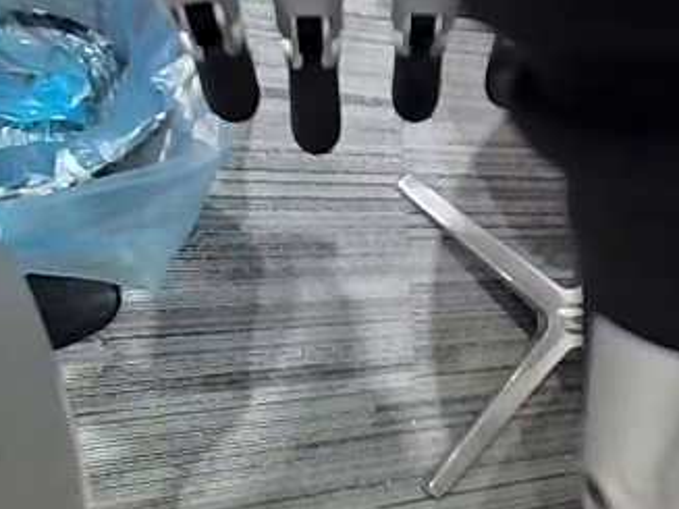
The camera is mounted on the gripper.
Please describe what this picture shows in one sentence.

A robotic hand with black fingertips is positioned above a grey, streaked surface, near a silver metallic object and a container lined with a translucent blue bag.

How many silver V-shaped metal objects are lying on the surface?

One object

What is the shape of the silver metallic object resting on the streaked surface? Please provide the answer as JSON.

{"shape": "V-shaped"}

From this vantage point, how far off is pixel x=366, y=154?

667 mm

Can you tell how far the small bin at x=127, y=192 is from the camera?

321 mm

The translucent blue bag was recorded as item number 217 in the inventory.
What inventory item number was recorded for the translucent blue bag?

The translucent blue bag was recorded as item number 217.

